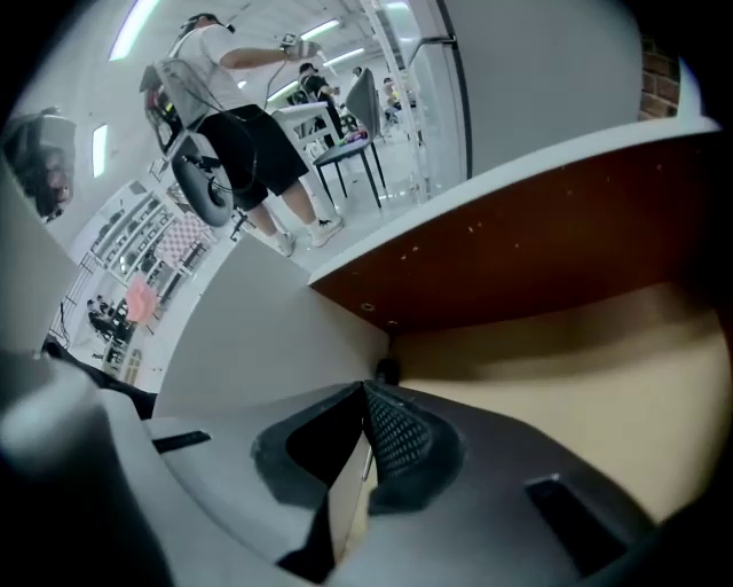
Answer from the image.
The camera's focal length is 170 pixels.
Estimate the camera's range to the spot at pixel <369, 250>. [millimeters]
The spot at pixel <369, 250> sits about 78 mm away.

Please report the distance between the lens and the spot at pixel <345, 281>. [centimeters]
About 10.6 cm from the camera.

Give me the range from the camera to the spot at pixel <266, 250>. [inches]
The depth is 4.1 in.

